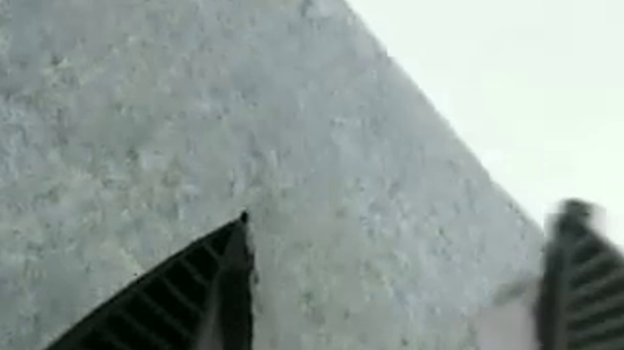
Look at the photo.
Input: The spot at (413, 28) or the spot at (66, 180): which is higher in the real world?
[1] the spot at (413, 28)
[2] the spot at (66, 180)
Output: 1
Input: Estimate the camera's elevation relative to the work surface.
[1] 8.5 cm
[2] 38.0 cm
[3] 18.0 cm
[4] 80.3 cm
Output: 3
